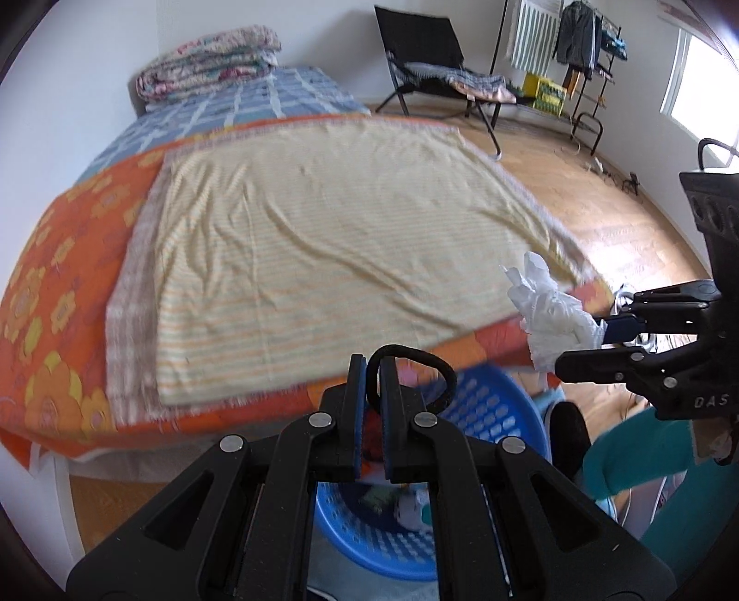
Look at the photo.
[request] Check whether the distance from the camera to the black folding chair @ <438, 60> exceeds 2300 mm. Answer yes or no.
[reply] no
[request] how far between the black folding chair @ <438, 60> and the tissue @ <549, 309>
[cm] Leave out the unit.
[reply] 177.7
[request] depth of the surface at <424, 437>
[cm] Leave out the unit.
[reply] 7.2
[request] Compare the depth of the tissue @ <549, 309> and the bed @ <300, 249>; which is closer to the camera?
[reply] tissue
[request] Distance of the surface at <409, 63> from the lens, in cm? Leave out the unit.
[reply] 108.5
